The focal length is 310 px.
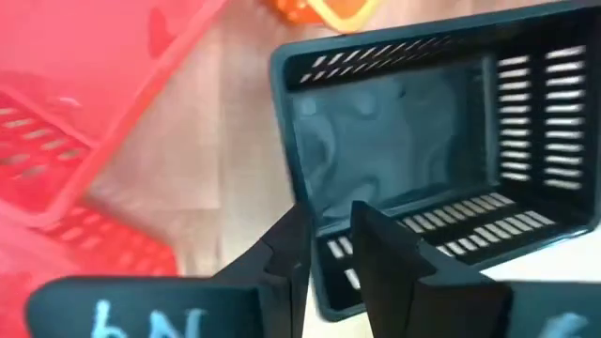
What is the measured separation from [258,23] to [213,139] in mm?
64

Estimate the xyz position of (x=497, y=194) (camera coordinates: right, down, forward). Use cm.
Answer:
(12.0, 1.5, 18.2)

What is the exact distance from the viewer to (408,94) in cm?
16.9

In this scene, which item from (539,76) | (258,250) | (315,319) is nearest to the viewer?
(258,250)

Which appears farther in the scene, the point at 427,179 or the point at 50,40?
the point at 427,179

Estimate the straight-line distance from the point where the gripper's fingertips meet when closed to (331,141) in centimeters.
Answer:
6.6

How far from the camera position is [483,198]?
180mm

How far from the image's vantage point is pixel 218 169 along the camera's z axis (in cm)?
16.3

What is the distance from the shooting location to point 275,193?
0.173m

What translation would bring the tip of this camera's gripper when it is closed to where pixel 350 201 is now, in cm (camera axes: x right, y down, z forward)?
(1.9, -0.1, 6.5)

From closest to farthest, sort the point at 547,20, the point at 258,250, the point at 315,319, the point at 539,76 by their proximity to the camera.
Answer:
the point at 258,250 → the point at 547,20 → the point at 539,76 → the point at 315,319

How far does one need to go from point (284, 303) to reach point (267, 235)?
0.022 metres

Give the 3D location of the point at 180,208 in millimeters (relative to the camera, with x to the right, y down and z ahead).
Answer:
(-63, 21, 162)

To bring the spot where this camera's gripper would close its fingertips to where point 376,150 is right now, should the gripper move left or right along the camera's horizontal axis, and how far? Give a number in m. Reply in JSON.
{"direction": "right", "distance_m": 0.033}

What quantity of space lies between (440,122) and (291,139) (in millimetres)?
112

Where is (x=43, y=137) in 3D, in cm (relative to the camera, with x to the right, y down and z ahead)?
(-11.3, -1.5, 13.3)

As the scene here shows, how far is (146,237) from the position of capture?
0.158m

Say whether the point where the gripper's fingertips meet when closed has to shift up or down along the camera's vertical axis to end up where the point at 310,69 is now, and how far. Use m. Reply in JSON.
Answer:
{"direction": "up", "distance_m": 0.060}

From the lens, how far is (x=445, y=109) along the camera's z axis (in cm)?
17.6

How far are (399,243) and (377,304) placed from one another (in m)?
0.018

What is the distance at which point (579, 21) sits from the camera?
0.429 ft

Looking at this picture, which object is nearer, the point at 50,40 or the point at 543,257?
the point at 50,40

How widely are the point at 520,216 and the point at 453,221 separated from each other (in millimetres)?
34

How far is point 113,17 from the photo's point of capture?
139mm

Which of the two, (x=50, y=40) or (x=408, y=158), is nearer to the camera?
(x=50, y=40)

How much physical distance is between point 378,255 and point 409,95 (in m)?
0.120

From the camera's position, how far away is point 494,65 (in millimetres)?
173
